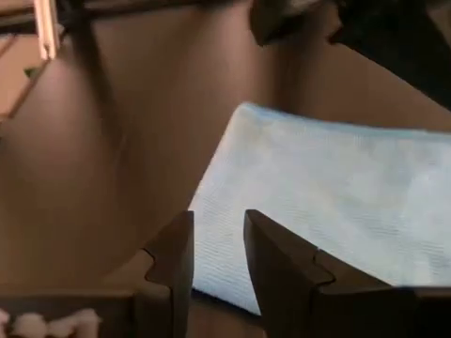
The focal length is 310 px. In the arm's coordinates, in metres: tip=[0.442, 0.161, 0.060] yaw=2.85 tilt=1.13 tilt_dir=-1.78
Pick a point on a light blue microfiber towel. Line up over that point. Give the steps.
Light blue microfiber towel: pixel (374, 191)
Where the gripper would land: (233, 299)
Offset right in the picture ≈ 0.096 m
Offset up in the picture ≈ 0.062 m
Picture right, in the arm's axes = (cos(yaw), sin(yaw)) = (cos(2.85), sin(2.85)) = (-0.958, 0.287)
Picture up, in the arm's axes = (-sin(yaw), cos(yaw)) = (-0.287, -0.958)
Move = offset right × picture right + offset up × picture up = 0.096 × (-0.958, 0.287) + 0.062 × (-0.287, -0.958) = (-0.110, -0.032) m
New position = tip + move = (0.442, 0.161) + (-0.110, -0.032) = (0.332, 0.129) m
Length of the move = √((-0.110)² + (-0.032)²) = 0.115 m
Lined up before moving (within 0.02 m)? 0.115 ≥ 0.02, so no
